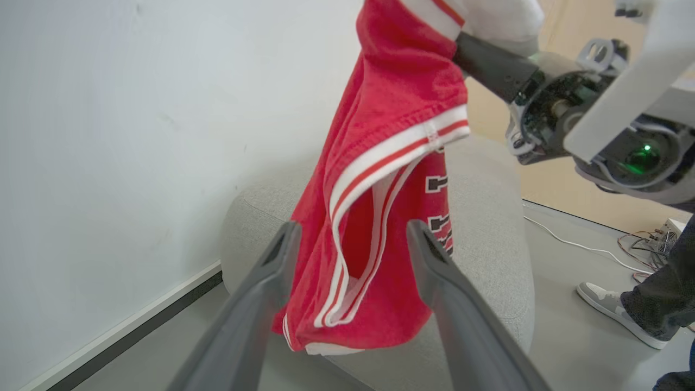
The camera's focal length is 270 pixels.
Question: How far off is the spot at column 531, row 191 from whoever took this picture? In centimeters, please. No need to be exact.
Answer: 166 centimeters

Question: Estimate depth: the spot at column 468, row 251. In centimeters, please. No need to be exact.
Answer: 42 centimeters

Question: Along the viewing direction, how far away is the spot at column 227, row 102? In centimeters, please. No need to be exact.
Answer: 55 centimeters

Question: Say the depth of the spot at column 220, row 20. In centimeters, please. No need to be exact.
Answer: 48 centimeters

